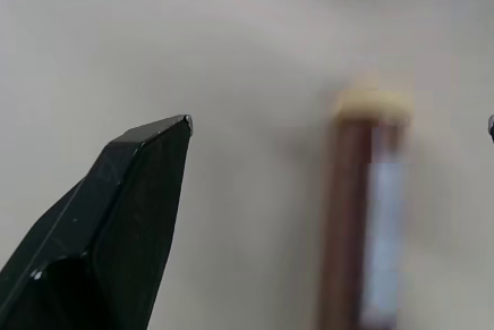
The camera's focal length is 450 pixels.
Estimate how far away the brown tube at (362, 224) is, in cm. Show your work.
Physical size ≈ 2.6 cm
Opposite edges: (325, 222), (400, 228)
Apparent size = √((400 − 325)² + (228 − 222)²) = 75 px
Distance = focal length × physical size ÷ apparent size = 450 × 2.6 ÷ 75 = 15.6 cm
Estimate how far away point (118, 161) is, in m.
0.071
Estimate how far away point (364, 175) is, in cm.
15.7
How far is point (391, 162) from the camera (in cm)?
15.8
